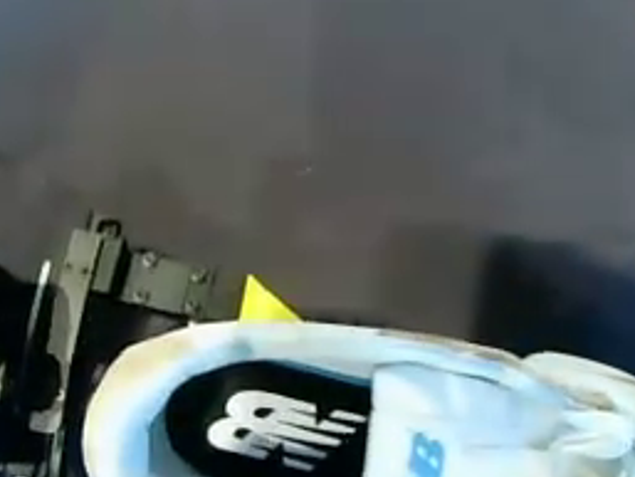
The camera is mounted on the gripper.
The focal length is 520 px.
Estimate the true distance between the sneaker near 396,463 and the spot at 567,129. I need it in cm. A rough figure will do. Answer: Just about 23cm.
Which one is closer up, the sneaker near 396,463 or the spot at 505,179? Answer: The sneaker near 396,463 is in front.
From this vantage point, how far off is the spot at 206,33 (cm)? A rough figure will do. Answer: Estimated at 28cm.
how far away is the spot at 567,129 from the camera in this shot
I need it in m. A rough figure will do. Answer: About 0.28m.
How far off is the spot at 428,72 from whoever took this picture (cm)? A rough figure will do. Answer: Close to 28cm.
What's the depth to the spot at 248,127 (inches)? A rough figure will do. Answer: It's about 11in away.
